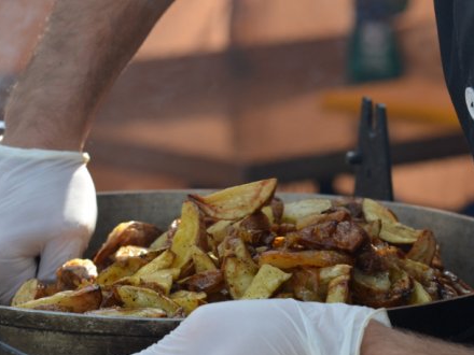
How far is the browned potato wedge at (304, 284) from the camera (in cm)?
142.2
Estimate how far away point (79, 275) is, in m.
1.488
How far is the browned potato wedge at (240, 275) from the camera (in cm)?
142.5
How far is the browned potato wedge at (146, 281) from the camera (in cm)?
143.2
